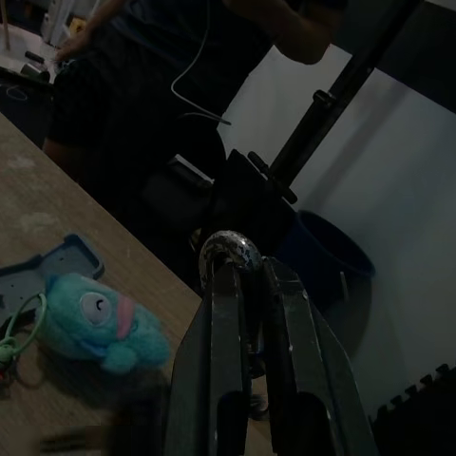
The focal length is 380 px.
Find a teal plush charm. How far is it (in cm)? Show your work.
Pixel: (94, 323)
Edges: (47, 307), (169, 348)
Span in pixels = sqrt((169 - 47)^2 + (348 - 307)^2) = 129 px
Physical span ≈ 8.9 cm
Distance = focal length * physical span / span in pixels = 380 * 8.9 / 129 = 26.2 cm
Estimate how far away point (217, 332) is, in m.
0.07
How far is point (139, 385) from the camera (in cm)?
28.3
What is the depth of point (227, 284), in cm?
9.1
